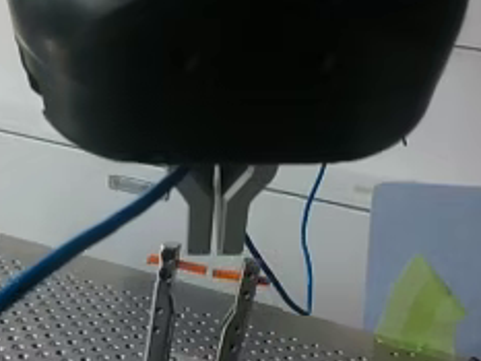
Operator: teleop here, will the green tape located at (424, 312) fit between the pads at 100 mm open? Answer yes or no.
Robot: yes
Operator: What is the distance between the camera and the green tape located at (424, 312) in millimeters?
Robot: 611
